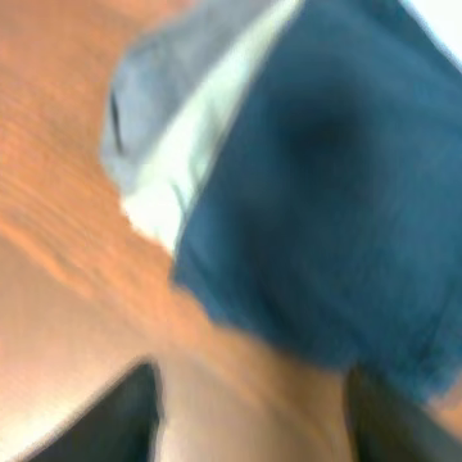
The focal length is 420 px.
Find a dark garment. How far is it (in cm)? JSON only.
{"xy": [381, 177], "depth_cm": 32.5}
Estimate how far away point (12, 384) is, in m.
0.304
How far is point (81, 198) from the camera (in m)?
0.350
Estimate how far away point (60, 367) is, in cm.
31.3
